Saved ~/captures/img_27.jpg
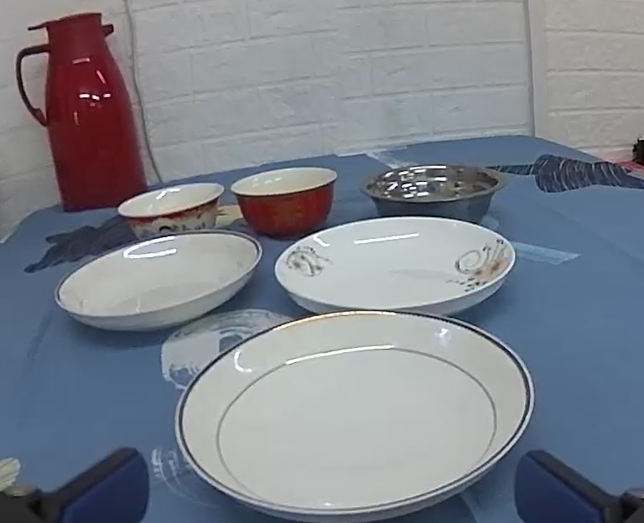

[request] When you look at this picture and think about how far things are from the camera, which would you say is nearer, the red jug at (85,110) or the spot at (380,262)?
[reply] The spot at (380,262).
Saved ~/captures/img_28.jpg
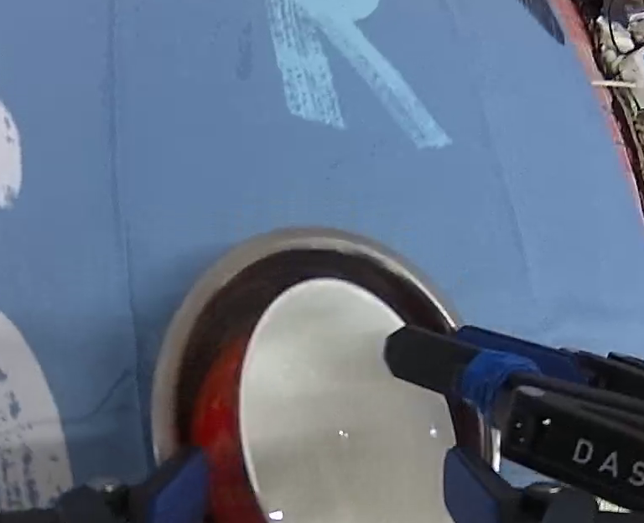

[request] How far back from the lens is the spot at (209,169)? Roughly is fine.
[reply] Roughly 0.27 m.
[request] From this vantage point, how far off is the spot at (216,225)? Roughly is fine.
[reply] Roughly 0.26 m.
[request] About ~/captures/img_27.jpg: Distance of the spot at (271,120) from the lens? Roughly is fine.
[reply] Roughly 1.01 m.
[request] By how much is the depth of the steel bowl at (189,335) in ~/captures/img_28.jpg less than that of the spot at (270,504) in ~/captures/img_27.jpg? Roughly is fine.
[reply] 0.06 m.
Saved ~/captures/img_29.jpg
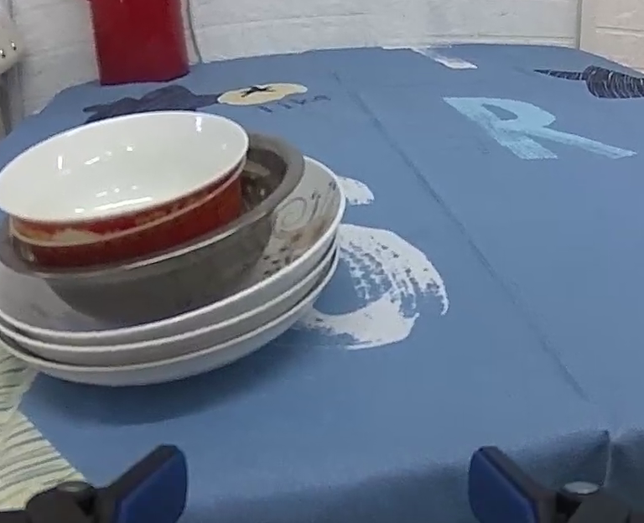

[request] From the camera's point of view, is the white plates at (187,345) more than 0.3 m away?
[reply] No.
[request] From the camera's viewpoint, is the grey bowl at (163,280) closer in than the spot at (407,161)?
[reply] Yes.
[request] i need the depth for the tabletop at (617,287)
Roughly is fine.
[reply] Roughly 0.31 m.
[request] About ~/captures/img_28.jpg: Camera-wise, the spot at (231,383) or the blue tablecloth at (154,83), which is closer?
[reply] The spot at (231,383).
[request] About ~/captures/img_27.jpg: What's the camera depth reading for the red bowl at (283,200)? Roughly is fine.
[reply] Roughly 0.60 m.
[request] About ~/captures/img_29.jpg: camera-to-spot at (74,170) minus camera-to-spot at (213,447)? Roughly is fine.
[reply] Roughly 0.06 m.
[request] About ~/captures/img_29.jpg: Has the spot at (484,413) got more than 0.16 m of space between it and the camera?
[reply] Yes.
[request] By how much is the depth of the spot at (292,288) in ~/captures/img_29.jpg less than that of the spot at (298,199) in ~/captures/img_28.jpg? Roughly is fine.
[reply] 0.05 m.
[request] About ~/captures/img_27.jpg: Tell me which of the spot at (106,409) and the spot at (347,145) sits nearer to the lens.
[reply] The spot at (106,409).
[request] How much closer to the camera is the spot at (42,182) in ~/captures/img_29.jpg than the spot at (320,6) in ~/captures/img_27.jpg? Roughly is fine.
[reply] 0.70 m.
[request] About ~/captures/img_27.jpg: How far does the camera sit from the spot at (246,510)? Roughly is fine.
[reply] Roughly 0.27 m.
